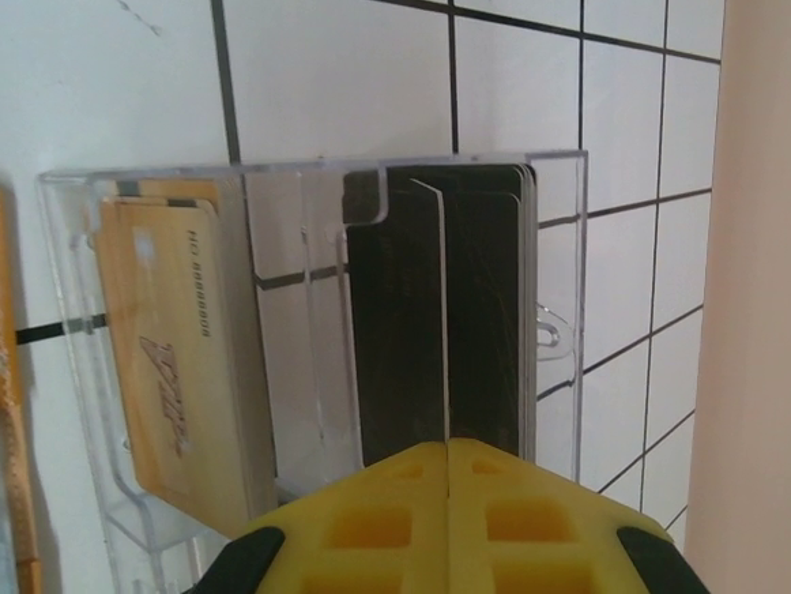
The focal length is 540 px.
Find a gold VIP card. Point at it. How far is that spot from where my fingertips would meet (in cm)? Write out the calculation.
Where the fingertips would meet: pixel (447, 471), depth ≈ 9.3 cm
Gold VIP card: pixel (195, 451), depth ≈ 13.6 cm
Ahead = object depth − fingertip depth = 13.6 − 9.3 = 4.3 cm
Right of the fingertips ≈ -6.3 cm
Down from the fingertips ≈ 1.1 cm
Distance = √(ahead² + right² + down²) = √(4.3² + (-6.3)² + 1.1²) = 7.7 cm
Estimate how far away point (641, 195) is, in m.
0.360
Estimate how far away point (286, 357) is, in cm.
19.3
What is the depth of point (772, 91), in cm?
42.1
